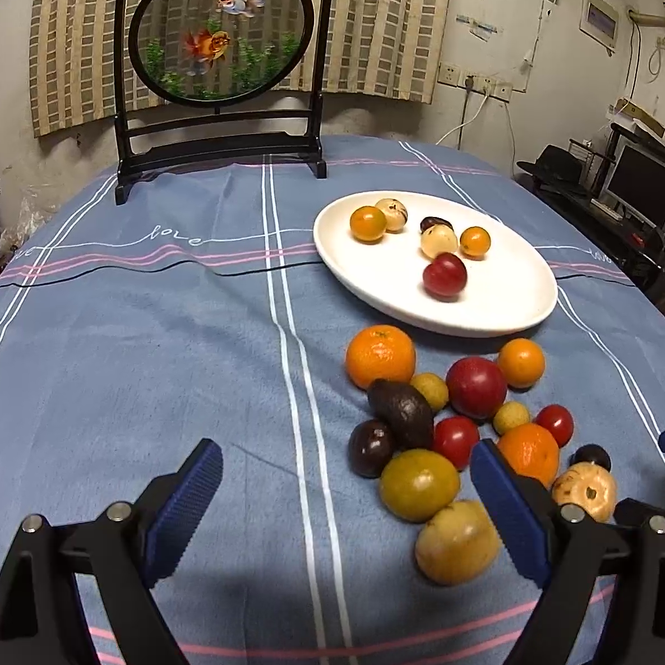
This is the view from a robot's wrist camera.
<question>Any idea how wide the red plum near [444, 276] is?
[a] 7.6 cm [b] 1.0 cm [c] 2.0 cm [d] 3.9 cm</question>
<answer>d</answer>
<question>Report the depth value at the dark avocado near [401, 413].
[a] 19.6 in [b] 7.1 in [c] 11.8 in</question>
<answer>b</answer>
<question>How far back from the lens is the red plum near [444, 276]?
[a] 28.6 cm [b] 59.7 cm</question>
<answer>a</answer>
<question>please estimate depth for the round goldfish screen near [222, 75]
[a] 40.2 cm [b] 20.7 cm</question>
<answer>a</answer>
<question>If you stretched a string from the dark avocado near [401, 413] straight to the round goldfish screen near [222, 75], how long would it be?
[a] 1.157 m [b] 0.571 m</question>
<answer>b</answer>
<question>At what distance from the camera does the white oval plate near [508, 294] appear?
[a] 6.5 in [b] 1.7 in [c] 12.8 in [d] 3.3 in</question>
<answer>c</answer>
